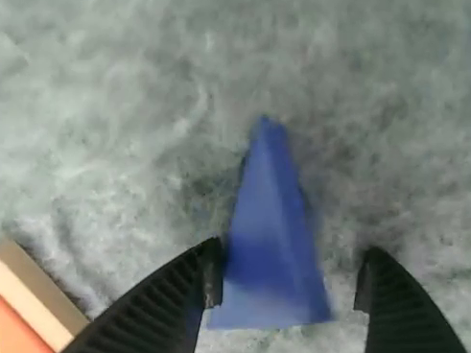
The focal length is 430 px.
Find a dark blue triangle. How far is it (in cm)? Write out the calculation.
Position in the image: (271, 232)
Edge pixels: (259, 119), (269, 328)
Apparent size = sqrt((269 - 259)^2 + (328 - 119)^2) = 209 px
True size: about 5.5 cm
Distance = focal length * true size / apparent size = 430 * 5.5 / 209 = 11.3 cm
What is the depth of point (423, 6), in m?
0.09
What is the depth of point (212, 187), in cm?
11.5
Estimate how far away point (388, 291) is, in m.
0.10
